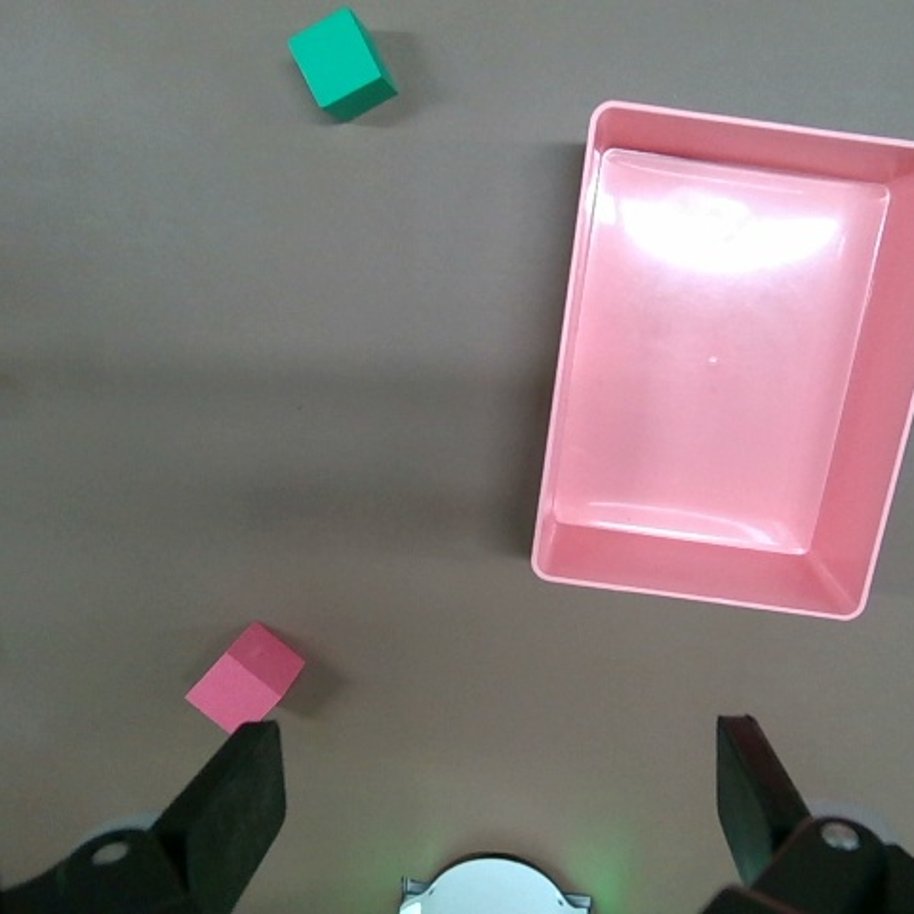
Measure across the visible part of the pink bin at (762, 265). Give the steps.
Real span: about 32.7 cm
Edges: (720, 601), (784, 125)
Span in the image = sqrt((784 - 720)^2 + (601 - 125)^2) = 480 px
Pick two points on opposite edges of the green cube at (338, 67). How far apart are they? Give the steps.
Real span: about 5.3 cm
Edges: (308, 83), (376, 49)
Span in the image = sqrt((376 - 308)^2 + (83 - 49)^2) = 76 px
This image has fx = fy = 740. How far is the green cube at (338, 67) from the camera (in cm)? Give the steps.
Distance from the camera = focal length * real span / span in the image = 740 * 5.3 / 76 = 51.6 cm
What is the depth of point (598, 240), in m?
0.568
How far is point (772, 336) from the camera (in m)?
0.580
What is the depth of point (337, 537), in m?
0.640
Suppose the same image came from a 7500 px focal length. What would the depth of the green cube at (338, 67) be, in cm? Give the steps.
Distance from the camera = focal length * real span / span in the image = 7500 * 5.3 / 76 = 523.0 cm
